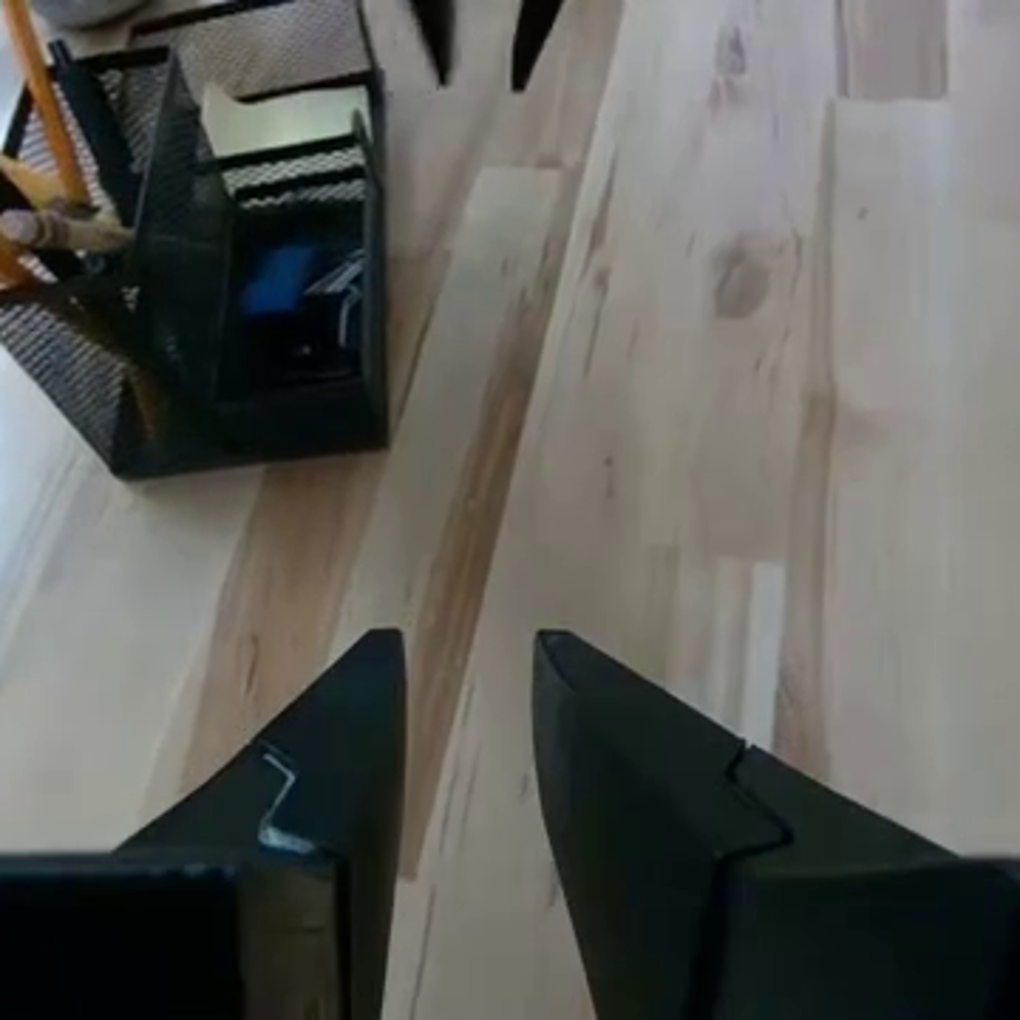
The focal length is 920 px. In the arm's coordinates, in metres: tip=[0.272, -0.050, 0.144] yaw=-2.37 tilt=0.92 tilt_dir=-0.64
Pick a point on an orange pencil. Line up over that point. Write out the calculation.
Orange pencil: pixel (43, 83)
Spot straight below the gripper: (563, 901)
Error right in the image ≈ -0.135 m
Error up in the image ≈ 0.226 m
Image right, in the arm's axes = (cos(yaw), sin(yaw)) = (cos(-2.37), sin(-2.37)) = (-0.717, -0.697)
Image up, in the arm's axes = (-sin(yaw), cos(yaw)) = (0.697, -0.717)
Move = error right × image right + error up × image up = -0.135 × (-0.717, -0.697) + 0.226 × (0.697, -0.717) = (0.254, -0.068) m
Goal = tip + move = (0.272, -0.050) + (0.254, -0.068) = (0.526, -0.118) m
Distance to move = √(0.254² + (-0.068)²) = 0.263 m
Lined up before the move (within 0.02 m)? 0.263 ≥ 0.02, so no
